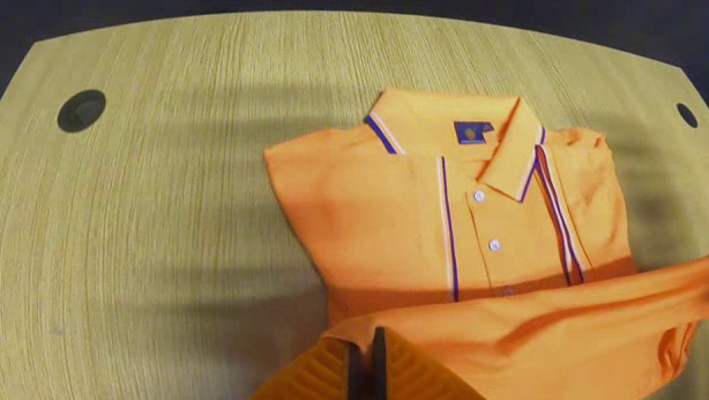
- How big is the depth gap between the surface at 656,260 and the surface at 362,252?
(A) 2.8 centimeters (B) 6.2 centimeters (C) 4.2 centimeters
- C
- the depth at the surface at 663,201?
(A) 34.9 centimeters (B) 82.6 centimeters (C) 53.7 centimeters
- A
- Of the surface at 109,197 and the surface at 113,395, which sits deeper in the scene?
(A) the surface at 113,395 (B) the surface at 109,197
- B
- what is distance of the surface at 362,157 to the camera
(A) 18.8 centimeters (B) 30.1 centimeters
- B
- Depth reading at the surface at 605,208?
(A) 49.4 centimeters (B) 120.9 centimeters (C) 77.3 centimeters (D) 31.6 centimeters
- D
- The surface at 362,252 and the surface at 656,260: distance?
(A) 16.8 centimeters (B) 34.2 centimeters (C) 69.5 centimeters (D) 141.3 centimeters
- B
